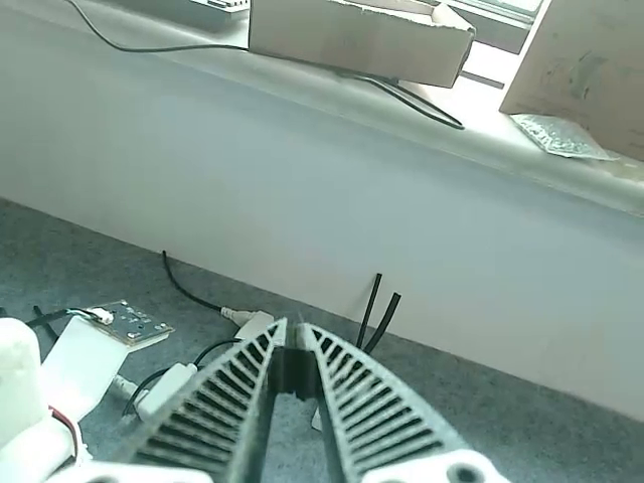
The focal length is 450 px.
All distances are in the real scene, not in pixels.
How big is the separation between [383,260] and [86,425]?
12.11 inches

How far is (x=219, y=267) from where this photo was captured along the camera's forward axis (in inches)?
21.42

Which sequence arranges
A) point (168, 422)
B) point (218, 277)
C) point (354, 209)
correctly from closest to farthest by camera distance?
point (168, 422), point (354, 209), point (218, 277)

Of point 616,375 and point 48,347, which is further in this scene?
point 616,375

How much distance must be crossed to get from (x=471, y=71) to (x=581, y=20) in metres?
0.132

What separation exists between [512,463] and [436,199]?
0.264m

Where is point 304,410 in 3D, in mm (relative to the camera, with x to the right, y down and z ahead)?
(-29, 159, 431)

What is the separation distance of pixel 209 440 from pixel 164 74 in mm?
417

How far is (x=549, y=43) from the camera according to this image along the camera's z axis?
1.254 feet

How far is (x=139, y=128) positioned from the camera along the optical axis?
46.6cm

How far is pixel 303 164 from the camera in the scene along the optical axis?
1.462 ft

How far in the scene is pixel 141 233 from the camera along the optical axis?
544 millimetres

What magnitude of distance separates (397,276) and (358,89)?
0.681 ft

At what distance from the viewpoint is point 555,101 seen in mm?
403

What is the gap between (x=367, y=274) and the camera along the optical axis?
1.643 feet

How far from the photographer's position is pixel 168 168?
485 millimetres

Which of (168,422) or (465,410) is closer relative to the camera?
(168,422)

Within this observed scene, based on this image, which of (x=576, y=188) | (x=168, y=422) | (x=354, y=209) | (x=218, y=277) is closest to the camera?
(x=168, y=422)

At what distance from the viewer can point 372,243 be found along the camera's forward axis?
1.566ft

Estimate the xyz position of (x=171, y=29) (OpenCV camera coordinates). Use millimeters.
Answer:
(-134, -175, 375)

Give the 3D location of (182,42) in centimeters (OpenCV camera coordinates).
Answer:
(-12.6, -16.6, 37.9)

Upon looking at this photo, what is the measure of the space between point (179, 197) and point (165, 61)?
0.144m

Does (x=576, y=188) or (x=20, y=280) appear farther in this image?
(x=20, y=280)
